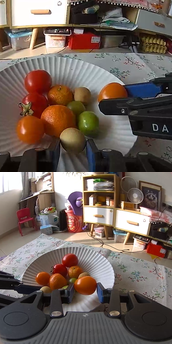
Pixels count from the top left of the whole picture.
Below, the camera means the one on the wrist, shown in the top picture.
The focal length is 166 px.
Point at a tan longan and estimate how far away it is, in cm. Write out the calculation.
Location: (72, 140)
Edge pixels: (66, 129), (80, 152)
Apparent size = sqrt((80 - 66)**2 + (152 - 129)**2) = 27 px
Actual size ~ 2.6 cm
Depth = focal length * actual size / apparent size = 166 * 2.6 / 27 = 16.0 cm
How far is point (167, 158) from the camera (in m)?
0.192
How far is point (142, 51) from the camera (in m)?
1.267
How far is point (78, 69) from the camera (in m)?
0.271
